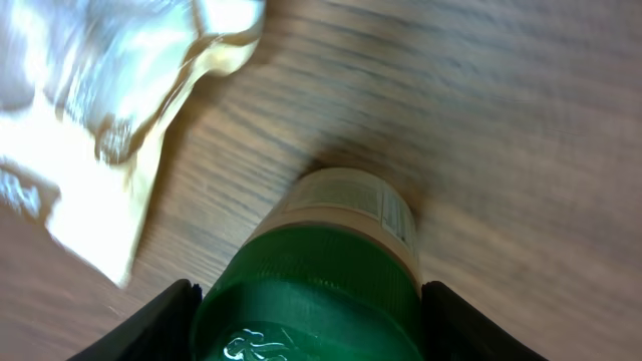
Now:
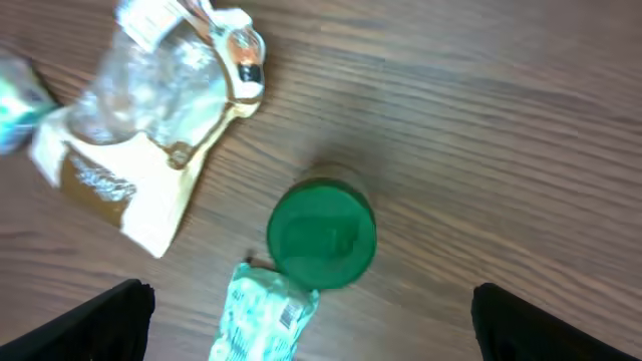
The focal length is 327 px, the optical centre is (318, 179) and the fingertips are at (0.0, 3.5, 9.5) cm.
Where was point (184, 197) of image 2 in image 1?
[136, 206]
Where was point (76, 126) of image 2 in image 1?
out of view
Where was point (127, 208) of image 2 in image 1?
[50, 217]
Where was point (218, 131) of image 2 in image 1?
[180, 98]
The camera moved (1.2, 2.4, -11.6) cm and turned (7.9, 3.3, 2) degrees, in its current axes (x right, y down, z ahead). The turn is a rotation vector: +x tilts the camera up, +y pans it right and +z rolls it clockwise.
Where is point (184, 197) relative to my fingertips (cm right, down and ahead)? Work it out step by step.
Match in image 1: (136, 206)
Lens distortion: small
With the camera's turn undone = (136, 206) rotated by (-7.9, -3.3, -2) degrees = (108, 261)
Disparity in x = 108 - 184 = -76 px
Pixels from centre = 108 - 318 = -210 px
Depth = (focal length * move right - pixels from centre * move ahead) / disparity = (327 * 1.2 - (-210) * (-11.6)) / (-76) = (392.4 - 2436) / (-76) = -2043.6 / (-76) = 26.9 cm
Right of the camera = (x - centre x) * depth / focal length = (184 - 318) * 26.9 / 327 = -11.0 cm
Down from the camera = (y - centre y) * depth / focal length = (197 - 179) * 26.9 / 327 = 1.5 cm
Offset = (right, down, depth) - fingertips = (-11.0, 1.5, 26.9) - (0.0, 3.5, 9.5) = (-11.0, -2.0, 17.4) cm
Between the fingers? no
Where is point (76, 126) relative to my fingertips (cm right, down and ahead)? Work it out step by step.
Match in image 1: out of view, so can't triangulate
Depth ≈ 25.0 cm
Right of the camera ≈ -18.7 cm
Down from the camera ≈ -4.1 cm
Offset = (right, down, depth) - fingertips = (-18.7, -4.1, 25.0) - (0.0, 3.5, 9.5) = (-18.7, -7.6, 15.5) cm
Between the fingers? no
